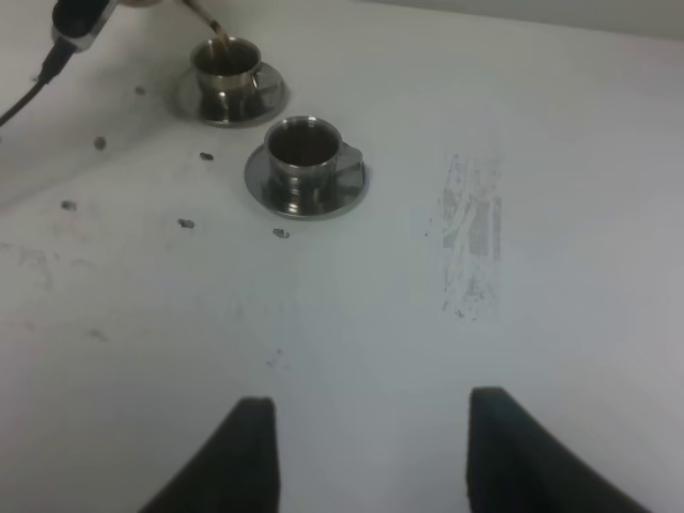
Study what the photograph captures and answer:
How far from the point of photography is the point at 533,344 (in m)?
0.426

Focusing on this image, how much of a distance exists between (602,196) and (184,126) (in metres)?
0.349

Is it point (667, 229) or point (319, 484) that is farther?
point (667, 229)

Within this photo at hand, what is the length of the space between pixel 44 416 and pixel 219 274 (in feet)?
0.458

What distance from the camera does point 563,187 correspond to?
1.720 feet

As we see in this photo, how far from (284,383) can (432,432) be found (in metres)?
0.094

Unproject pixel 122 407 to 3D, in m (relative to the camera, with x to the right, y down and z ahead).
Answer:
(-0.128, 0.087, 0.383)

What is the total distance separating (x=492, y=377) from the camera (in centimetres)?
40.8

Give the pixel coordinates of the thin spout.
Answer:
(204, 16)

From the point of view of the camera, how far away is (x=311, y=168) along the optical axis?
0.463 meters

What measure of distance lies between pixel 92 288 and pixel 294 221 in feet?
0.489

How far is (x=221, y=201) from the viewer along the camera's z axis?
49.5 centimetres

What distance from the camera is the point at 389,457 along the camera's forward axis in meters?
0.371

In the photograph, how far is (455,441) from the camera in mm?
379

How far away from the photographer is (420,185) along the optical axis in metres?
0.519

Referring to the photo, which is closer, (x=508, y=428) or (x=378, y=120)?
(x=508, y=428)

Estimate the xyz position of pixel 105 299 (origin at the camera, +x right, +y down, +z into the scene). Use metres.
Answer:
(-0.156, 0.026, 0.432)

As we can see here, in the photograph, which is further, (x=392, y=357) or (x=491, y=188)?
(x=491, y=188)
